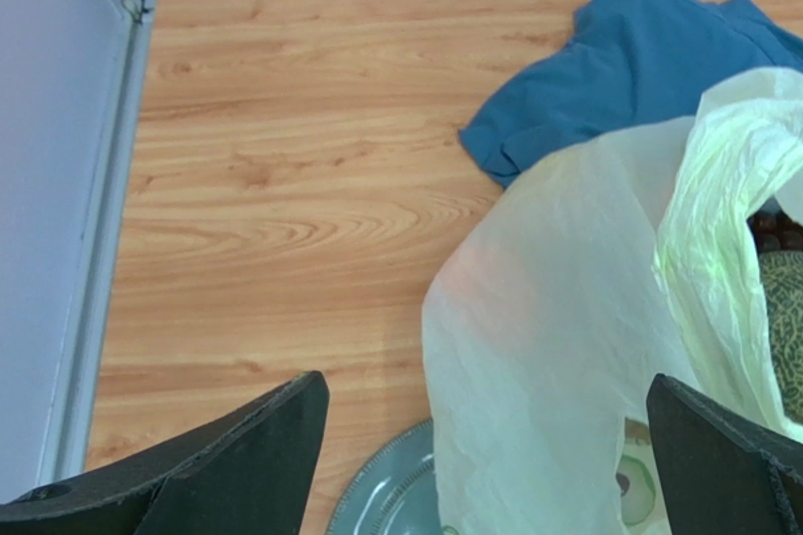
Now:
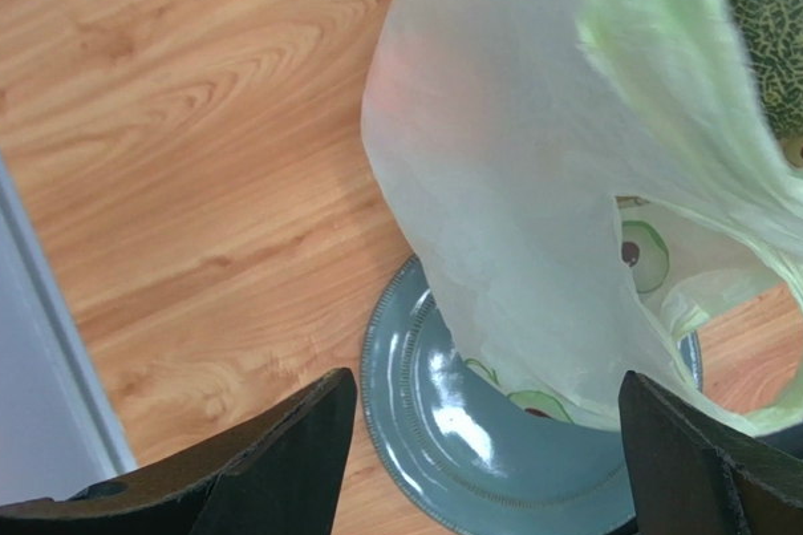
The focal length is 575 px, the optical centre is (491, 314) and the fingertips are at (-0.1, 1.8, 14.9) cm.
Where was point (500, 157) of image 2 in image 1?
[536, 360]
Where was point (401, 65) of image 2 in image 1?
[476, 264]
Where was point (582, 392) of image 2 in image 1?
out of view
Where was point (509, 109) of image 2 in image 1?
[555, 324]
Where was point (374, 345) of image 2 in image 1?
[357, 491]
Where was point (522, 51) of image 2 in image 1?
[580, 284]
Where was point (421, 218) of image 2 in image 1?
[450, 386]
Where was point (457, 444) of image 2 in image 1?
out of view
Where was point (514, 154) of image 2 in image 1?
[548, 361]
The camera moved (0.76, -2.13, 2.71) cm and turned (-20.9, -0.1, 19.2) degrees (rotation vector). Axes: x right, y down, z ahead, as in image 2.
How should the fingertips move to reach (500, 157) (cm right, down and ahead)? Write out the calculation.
In image 1: (536, 360)
Lens distortion: small
With the camera's turn undone = (536, 360) rotated by (20.9, 0.1, -19.2) degrees = (516, 131)
Shift in y = 131 - 157 = -26 px
Pixels from centre = 131 - 314 = -183 px
Depth = (focal length · move down - pixels from centre · move ahead) / shift = (575 · (-2.13) - (-183) · 2.71) / (-26) = (-1224.75 - (-495.93)) / (-26) = -728.82 / (-26) = 28.0 cm
Right of the camera = (x - centre x) · depth / focal length = (500 - 491) · 28.0 / 575 = 0.4 cm
Down from the camera = (y - centre y) · depth / focal length = (157 - 314) · 28.0 / 575 = -7.6 cm
From the fingertips = (right, down, depth) - fingertips = (0.4, -7.6, 28.0) - (-0.1, 1.8, 14.9) = (0.5, -9.4, 13.1) cm
Would the fingertips close on that exact spot? no
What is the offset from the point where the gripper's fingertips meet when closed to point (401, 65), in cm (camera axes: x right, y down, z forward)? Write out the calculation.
In image 1: (476, 264)
Lens distortion: small, but the shift is too small to rely on once the turn is undone
Depth ≈ 30.4 cm
Right of the camera = (x - centre x) · depth / focal length = (401 - 491) · 30.4 / 575 = -4.8 cm
Down from the camera = (y - centre y) · depth / focal length = (65 - 314) · 30.4 / 575 = -13.2 cm
From the fingertips = (right, down, depth) - fingertips = (-4.8, -13.2, 30.4) - (-0.1, 1.8, 14.9) = (-4.7, -15.0, 15.5) cm
Would the fingertips close on that exact spot? no
